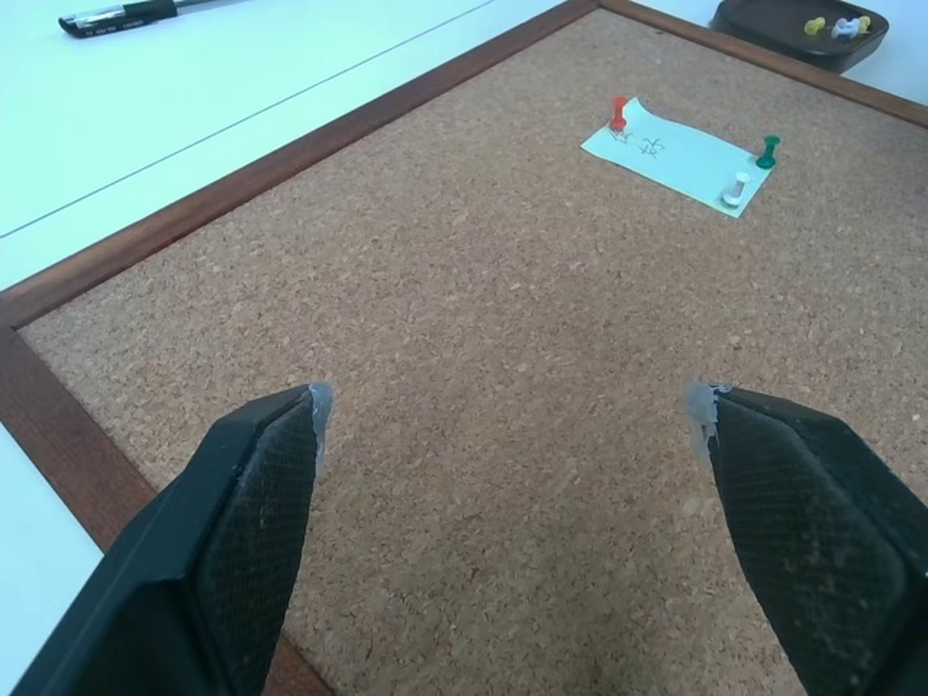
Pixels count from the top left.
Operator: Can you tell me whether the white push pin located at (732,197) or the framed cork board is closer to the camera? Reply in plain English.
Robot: The nearer to the camera, of the white push pin located at (732,197) and the framed cork board, is the framed cork board.
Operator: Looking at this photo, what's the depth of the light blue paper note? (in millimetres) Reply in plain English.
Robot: In this image, the depth of the light blue paper note is roughly 259 millimeters.
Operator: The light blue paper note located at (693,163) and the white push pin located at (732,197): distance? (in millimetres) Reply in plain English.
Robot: The Euclidean distance from the light blue paper note located at (693,163) to the white push pin located at (732,197) measures 30 millimeters.
